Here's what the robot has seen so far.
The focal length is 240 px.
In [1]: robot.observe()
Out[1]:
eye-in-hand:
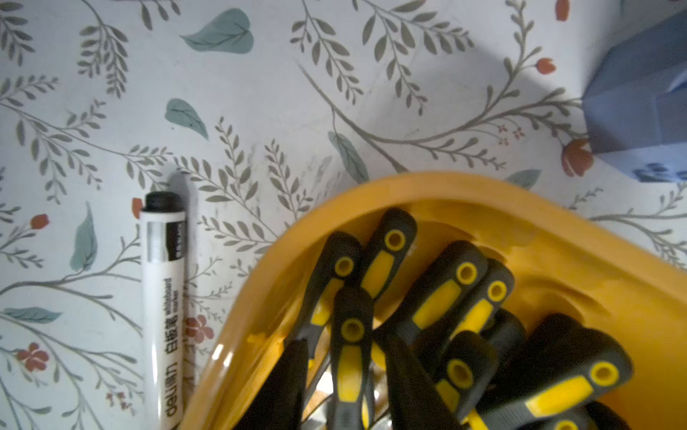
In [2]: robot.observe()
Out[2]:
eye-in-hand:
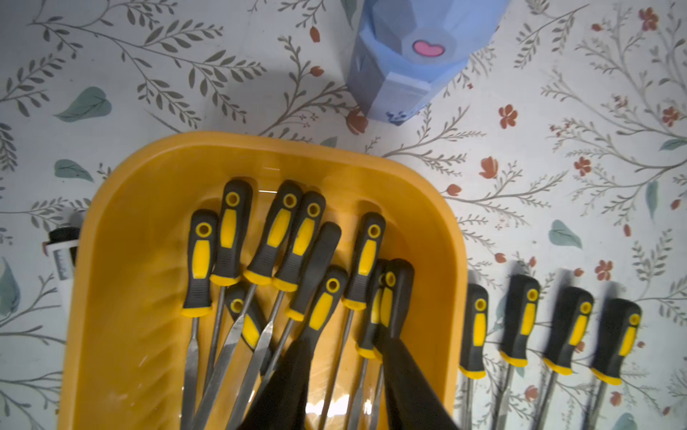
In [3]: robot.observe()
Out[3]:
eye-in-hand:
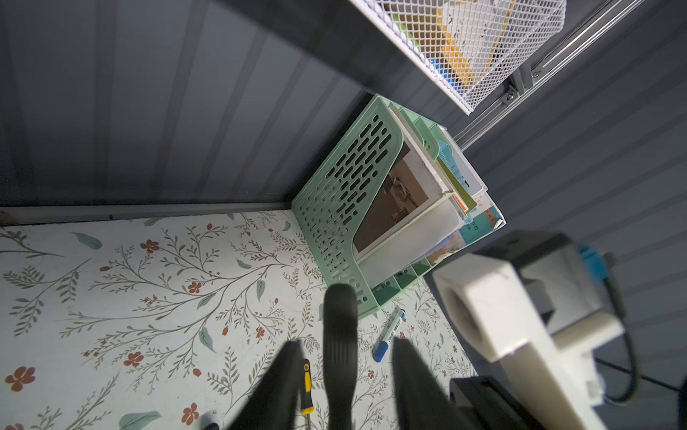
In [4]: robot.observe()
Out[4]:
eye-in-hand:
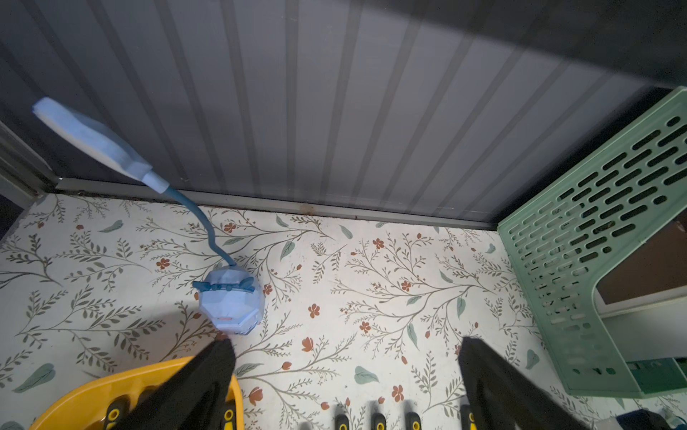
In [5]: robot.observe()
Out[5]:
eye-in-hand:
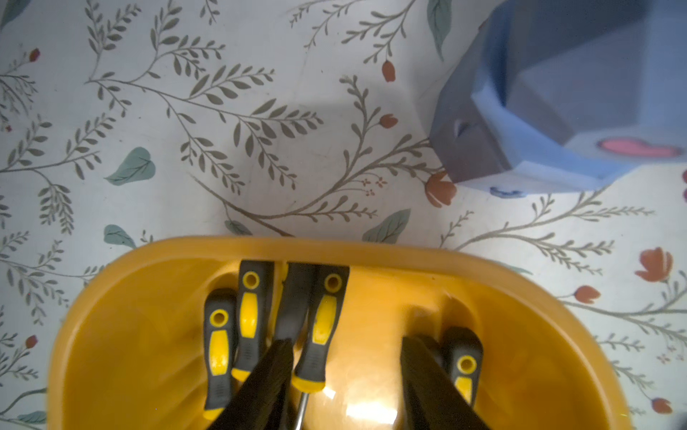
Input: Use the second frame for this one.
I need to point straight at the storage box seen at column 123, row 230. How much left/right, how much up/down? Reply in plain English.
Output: 0.098 m to the left and 0.034 m up, then it's aligned.
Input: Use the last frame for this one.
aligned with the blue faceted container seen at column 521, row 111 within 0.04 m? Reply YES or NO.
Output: NO.
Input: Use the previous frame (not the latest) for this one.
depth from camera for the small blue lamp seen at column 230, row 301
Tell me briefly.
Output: Somewhere near 0.233 m.
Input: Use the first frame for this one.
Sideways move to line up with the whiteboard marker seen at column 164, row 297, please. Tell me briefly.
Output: Looks like 0.080 m to the left.
